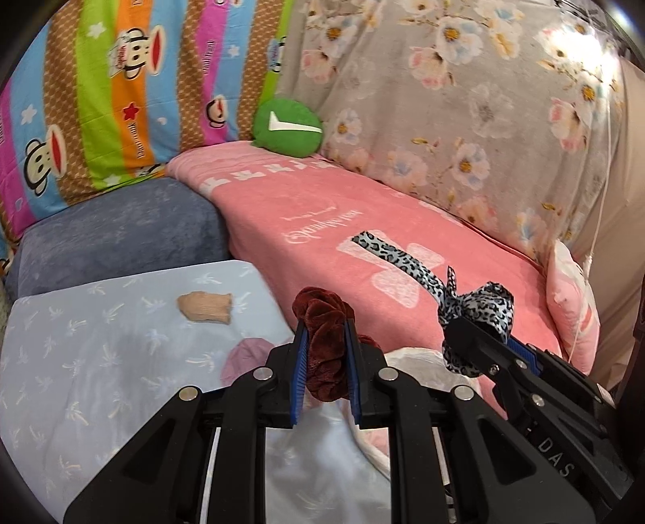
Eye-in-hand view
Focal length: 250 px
Q: Answer this for the image: the spot at pixel x=271, y=75 closer to the camera than the spot at pixel x=415, y=84?
A: No
Q: Tell me if the spot at pixel x=472, y=190 is beyond 14 inches from the camera.
A: Yes
Q: How far does the camera sit from the spot at pixel x=434, y=394? I need it in inches.
A: 2.7
Q: What depth would a depth sensor at the camera report for the spot at pixel x=346, y=169? I need it in inches.
A: 45.5
Q: From the camera, how far is the spot at pixel x=515, y=137? I need it in inches.
A: 23.9
Q: How far back from the lens is the spot at pixel x=275, y=105? I need it in inches.
A: 39.8
